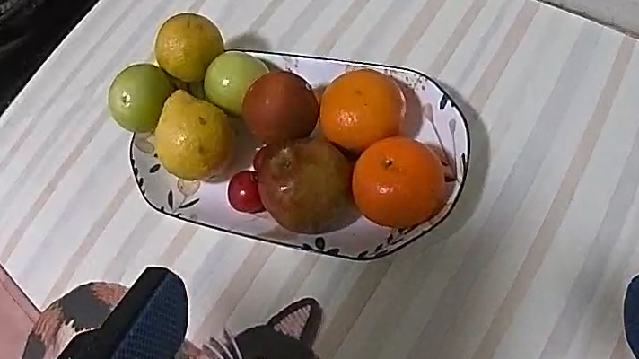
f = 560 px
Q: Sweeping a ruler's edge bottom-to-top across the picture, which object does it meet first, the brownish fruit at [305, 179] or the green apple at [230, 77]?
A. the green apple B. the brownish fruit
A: B.
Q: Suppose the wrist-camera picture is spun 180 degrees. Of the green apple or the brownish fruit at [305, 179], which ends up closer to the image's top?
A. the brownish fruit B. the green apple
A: A.
